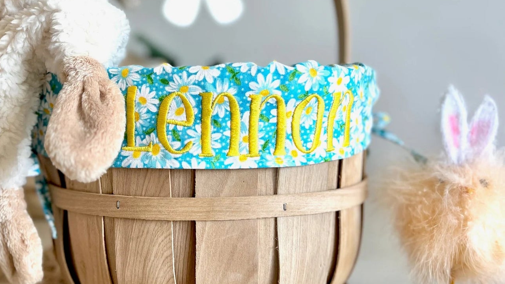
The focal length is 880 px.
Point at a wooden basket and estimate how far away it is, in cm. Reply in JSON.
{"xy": [214, 210], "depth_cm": 64.7}
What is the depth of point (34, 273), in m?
0.660
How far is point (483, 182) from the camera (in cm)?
69.8
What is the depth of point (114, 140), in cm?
58.5
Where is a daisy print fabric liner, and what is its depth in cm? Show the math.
Position in the image: (238, 114)
Endpoints: (38, 120), (371, 112)
Apparent size = √((371 - 38)² + (120 - 112)²) = 333 px
Physical size ≈ 24.4 cm
Distance from the camera = focal length · physical size / apparent size = 880 · 24.4 / 333 = 64.5 cm
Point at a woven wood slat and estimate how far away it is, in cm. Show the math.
Position in the image: (214, 203)
Endpoints: (59, 205), (364, 198)
Apparent size = √((364 - 59)² + (205 - 198)²) = 305 px
Physical size ≈ 22.8 cm
Distance from the camera = focal length · physical size / apparent size = 880 · 22.8 / 305 = 65.8 cm
